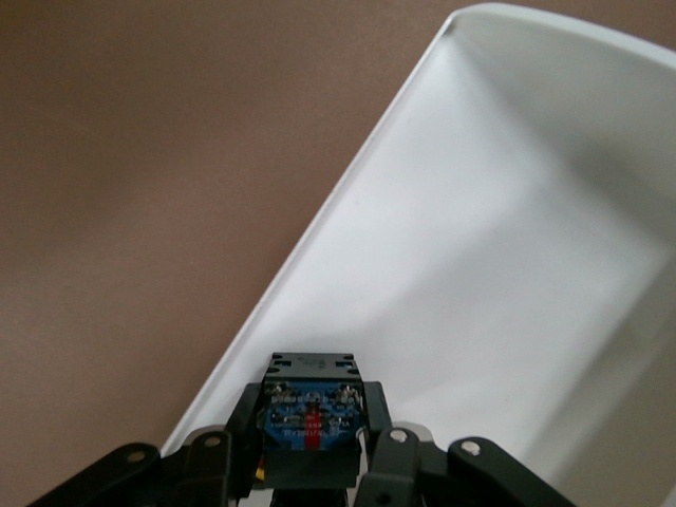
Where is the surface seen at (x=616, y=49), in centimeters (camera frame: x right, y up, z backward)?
(8.2, 6.1, -12.0)

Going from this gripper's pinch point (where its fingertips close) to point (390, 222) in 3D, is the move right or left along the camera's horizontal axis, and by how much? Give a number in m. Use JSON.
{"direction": "right", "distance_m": 0.030}

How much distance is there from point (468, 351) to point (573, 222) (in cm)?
7.2

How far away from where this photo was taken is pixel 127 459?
0.10 meters

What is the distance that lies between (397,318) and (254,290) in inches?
6.56

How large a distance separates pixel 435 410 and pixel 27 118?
0.32 meters

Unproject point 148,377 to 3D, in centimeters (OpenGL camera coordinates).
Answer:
(-14.6, -9.3, -31.0)

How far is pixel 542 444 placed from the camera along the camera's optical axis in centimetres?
17.8

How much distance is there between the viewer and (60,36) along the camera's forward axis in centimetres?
27.6

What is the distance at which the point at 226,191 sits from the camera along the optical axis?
0.30 meters

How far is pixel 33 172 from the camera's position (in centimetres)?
28.5

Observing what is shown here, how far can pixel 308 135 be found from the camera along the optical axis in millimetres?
299

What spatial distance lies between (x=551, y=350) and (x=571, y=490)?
56mm

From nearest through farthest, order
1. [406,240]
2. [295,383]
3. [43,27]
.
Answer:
[295,383] → [406,240] → [43,27]

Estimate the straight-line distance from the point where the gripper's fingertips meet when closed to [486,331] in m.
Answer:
0.08

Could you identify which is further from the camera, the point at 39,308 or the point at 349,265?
the point at 39,308

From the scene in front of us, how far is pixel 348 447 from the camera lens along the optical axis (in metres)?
0.14

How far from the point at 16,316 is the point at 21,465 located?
0.12 meters

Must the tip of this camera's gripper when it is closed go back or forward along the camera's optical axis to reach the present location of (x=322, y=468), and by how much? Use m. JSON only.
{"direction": "back", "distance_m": 0.029}

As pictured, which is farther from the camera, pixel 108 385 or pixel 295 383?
pixel 108 385

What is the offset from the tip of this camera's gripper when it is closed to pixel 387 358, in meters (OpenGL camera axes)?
(0.030, 0.017, -0.005)

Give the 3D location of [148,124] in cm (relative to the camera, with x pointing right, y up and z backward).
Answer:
(-13.6, 9.3, -28.8)

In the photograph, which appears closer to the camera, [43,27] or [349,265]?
[349,265]

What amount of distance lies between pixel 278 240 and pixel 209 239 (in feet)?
0.17

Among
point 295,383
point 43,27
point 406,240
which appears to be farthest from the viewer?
point 43,27

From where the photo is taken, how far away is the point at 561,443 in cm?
17.5

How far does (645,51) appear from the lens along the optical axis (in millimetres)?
117
